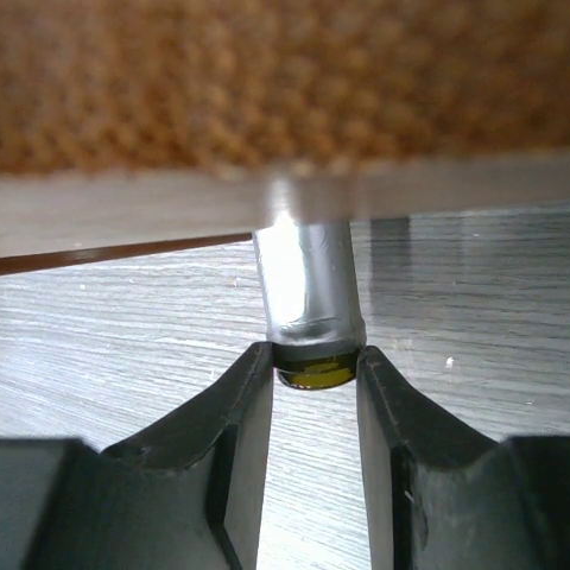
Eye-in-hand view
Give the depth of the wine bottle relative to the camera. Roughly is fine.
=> Approximately 13 cm.
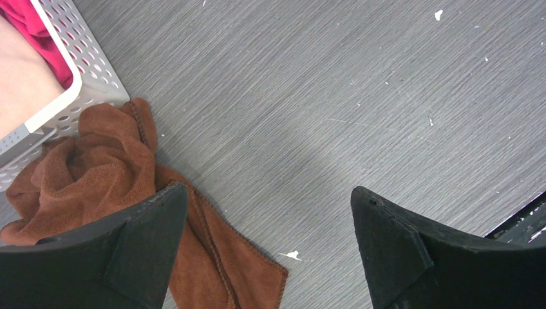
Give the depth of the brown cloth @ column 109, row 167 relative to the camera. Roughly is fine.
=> Approximately 24 cm.
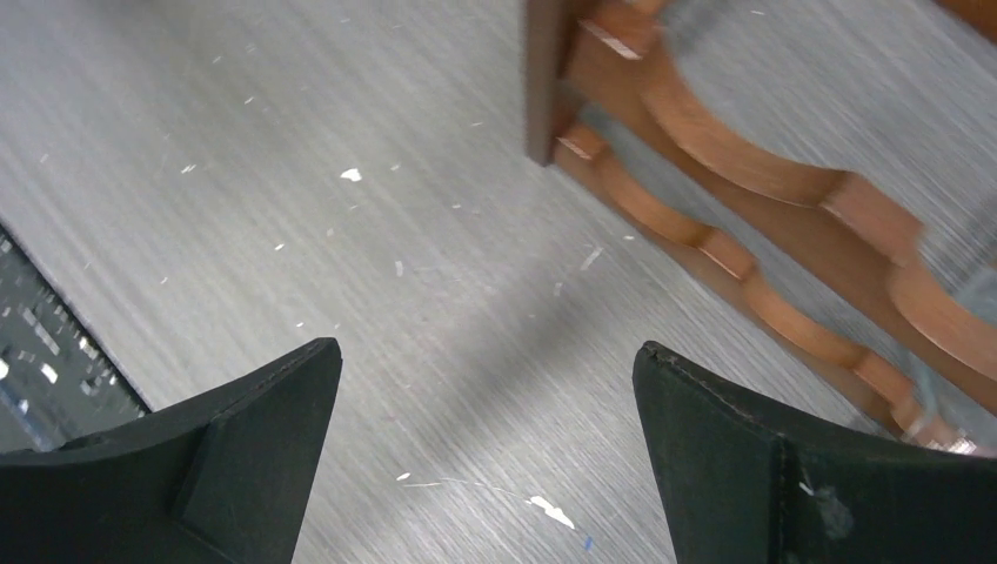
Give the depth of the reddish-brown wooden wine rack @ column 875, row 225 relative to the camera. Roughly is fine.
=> Approximately 14 cm.
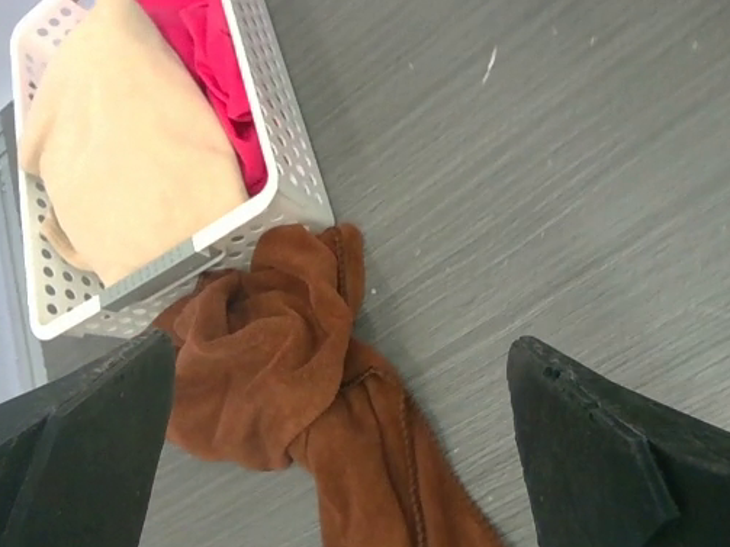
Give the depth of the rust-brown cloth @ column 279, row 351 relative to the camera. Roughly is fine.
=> Approximately 33 cm.
